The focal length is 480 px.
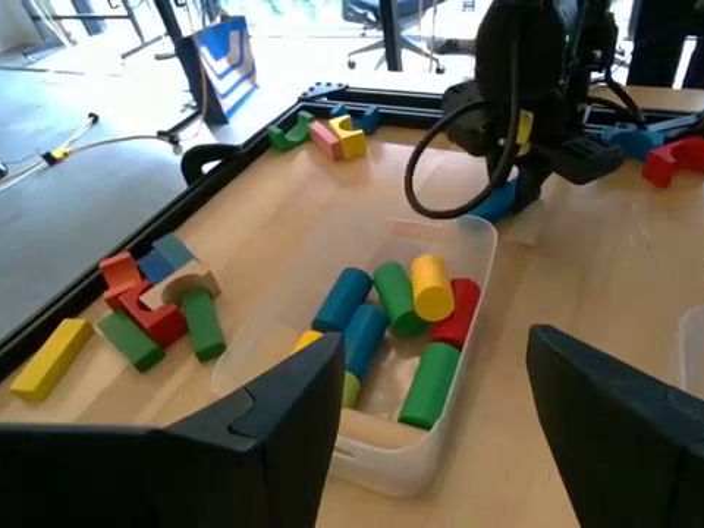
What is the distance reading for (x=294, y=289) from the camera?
45.0 cm

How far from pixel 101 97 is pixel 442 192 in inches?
150.61

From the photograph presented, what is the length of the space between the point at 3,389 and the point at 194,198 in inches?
10.58

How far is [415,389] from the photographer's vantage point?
313 millimetres

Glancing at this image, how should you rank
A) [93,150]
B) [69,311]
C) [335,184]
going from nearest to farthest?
1. [69,311]
2. [335,184]
3. [93,150]

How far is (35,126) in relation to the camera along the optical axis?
338.2 cm

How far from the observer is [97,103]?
352.5cm

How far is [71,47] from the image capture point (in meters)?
4.51

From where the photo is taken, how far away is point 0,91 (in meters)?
4.01

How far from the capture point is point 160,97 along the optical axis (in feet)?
11.24

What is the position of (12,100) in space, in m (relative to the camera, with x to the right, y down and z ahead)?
(-2.635, -1.271, 3.816)

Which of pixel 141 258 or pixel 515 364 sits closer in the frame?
pixel 515 364

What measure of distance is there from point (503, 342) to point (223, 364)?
0.23 metres

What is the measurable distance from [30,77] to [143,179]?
2521 millimetres

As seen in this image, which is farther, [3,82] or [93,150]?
[3,82]

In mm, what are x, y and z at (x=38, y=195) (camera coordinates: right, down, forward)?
(-1697, -370, 2655)

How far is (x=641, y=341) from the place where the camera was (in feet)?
1.13

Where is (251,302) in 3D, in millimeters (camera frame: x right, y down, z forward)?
(-93, 36, 447)

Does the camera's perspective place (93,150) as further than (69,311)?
Yes

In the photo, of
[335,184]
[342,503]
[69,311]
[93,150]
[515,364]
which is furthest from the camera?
[93,150]

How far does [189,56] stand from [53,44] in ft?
8.99

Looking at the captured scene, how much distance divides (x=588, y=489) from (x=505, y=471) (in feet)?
0.79

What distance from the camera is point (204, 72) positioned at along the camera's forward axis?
2.80m
